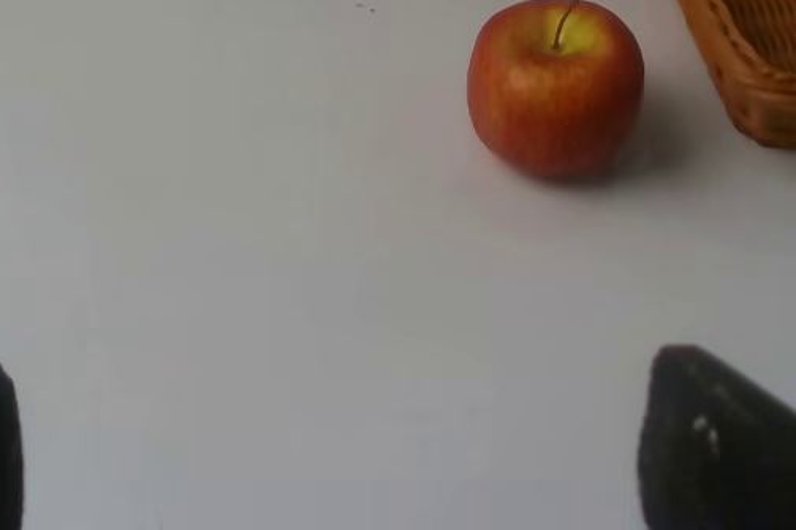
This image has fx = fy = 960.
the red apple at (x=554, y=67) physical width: 76 millimeters.
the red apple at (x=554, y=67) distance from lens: 418 millimeters.
